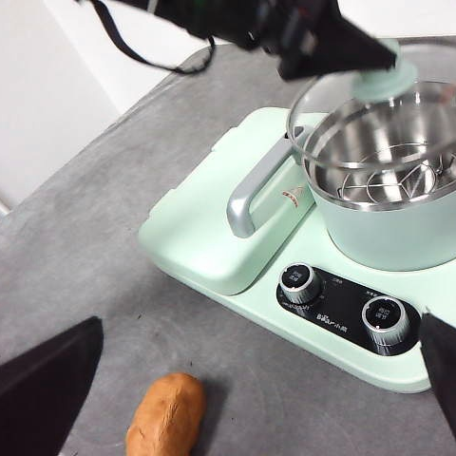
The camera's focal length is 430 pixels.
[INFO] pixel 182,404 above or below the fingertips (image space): below
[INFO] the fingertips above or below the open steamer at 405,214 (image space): below
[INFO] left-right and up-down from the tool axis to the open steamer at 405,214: right: 106 mm and down: 33 mm
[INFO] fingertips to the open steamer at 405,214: 223 mm
